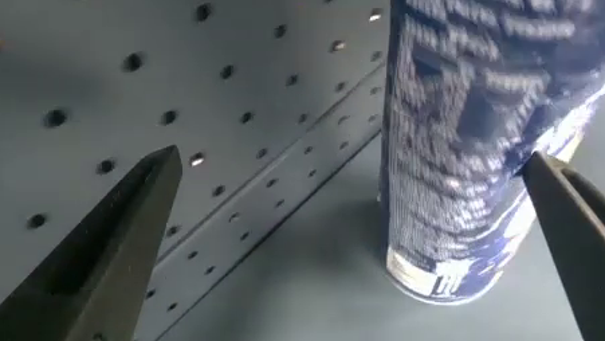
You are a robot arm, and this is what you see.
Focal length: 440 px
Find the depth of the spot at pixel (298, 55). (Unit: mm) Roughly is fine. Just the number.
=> 165
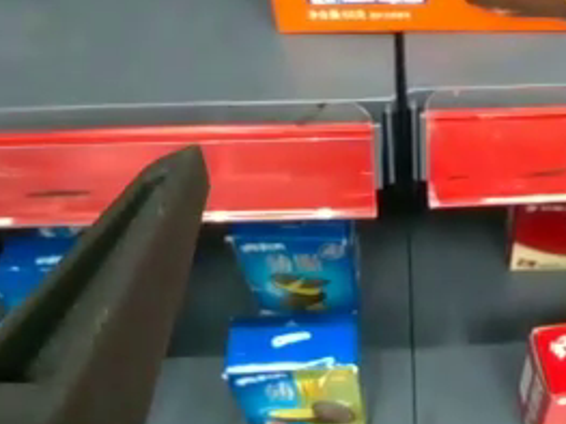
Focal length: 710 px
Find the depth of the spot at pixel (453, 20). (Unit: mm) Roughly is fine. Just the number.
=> 290
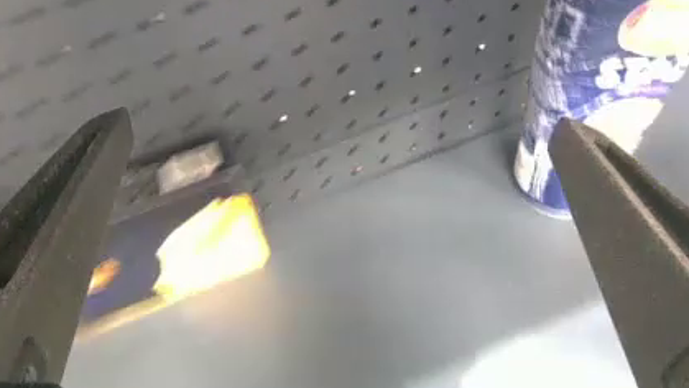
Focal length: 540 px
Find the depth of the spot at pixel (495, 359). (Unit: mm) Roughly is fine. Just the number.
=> 339
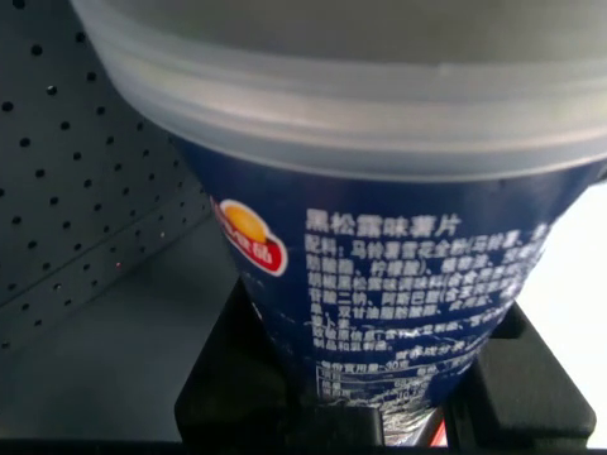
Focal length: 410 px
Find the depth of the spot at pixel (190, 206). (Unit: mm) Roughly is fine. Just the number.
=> 404
